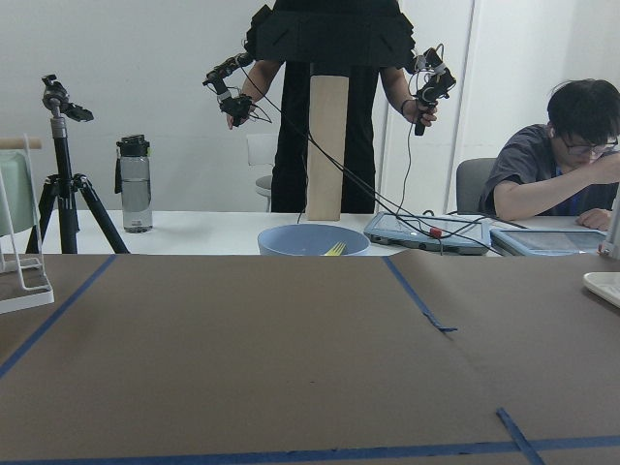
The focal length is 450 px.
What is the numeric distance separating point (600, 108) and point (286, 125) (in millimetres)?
908

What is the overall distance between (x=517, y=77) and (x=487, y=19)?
1.186 feet

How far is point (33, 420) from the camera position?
12.64 inches

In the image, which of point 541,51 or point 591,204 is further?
point 541,51

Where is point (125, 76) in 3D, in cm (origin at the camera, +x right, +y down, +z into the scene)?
(-91.3, -78.6, 222.1)

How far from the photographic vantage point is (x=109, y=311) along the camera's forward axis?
0.48 m

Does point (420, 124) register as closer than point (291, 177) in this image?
Yes

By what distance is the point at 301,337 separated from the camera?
0.45m

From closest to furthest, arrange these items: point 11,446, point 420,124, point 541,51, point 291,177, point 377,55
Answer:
point 11,446 → point 377,55 → point 420,124 → point 291,177 → point 541,51

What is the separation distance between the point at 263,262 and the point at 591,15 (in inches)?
107.04

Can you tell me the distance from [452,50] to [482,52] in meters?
0.17

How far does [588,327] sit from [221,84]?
1.14m

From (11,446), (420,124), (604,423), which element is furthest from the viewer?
(420,124)

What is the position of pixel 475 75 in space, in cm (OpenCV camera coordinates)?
(90.5, -88.1, 247.6)

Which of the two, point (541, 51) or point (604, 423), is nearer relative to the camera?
point (604, 423)

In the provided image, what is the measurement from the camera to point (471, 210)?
172.5 centimetres

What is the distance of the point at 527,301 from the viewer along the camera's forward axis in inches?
21.84

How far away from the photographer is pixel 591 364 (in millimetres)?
421

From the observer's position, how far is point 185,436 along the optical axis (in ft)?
1.03

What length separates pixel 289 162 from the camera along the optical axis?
1478 mm

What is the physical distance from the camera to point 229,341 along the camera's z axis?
0.44 metres

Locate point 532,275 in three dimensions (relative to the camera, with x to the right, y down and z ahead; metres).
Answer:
(0.315, 0.057, 0.640)

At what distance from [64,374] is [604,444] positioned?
1.383ft
